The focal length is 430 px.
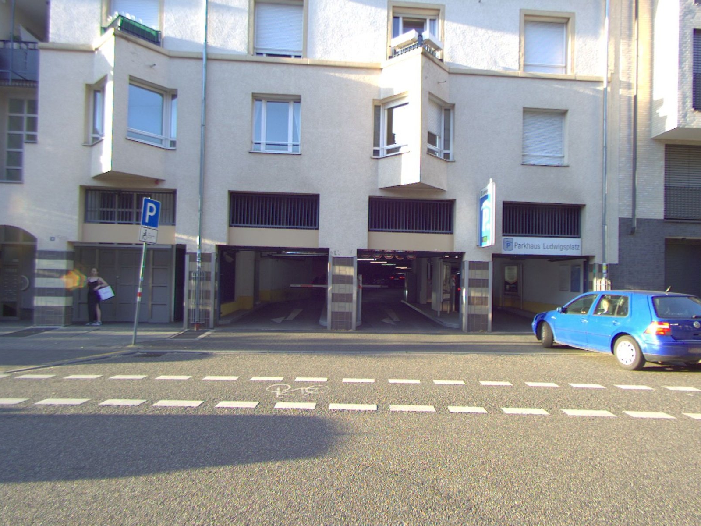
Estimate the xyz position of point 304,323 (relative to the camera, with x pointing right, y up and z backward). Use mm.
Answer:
(-1395, -1766, -13241)

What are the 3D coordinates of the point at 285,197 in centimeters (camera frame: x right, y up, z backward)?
(-222, 217, -1504)

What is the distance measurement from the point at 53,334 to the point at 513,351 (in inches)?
426

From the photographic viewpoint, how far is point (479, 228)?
12227 millimetres

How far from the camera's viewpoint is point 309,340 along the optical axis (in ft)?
34.2

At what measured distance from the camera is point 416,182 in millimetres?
11869

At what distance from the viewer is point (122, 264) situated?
1359cm

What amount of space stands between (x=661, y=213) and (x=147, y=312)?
16156mm

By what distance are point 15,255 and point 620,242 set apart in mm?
18331

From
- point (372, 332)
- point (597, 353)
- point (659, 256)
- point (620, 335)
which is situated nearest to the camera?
point (620, 335)

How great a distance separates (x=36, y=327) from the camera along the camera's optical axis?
1160 cm

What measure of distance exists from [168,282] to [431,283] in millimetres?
9854

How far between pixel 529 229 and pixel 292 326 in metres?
8.53

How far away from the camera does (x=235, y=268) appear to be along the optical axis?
1655cm

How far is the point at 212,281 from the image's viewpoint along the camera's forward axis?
1244 cm

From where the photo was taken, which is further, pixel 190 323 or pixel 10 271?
pixel 10 271

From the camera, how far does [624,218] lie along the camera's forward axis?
12824 mm

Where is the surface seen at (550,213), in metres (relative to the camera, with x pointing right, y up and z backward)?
(6.09, 1.46, -12.97)

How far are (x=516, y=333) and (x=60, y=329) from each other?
39.8 ft

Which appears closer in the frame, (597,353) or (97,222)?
(597,353)

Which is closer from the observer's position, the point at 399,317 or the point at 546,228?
the point at 546,228

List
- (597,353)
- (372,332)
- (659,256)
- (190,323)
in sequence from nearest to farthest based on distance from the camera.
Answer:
(597,353)
(372,332)
(190,323)
(659,256)

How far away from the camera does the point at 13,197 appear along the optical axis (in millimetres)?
12127
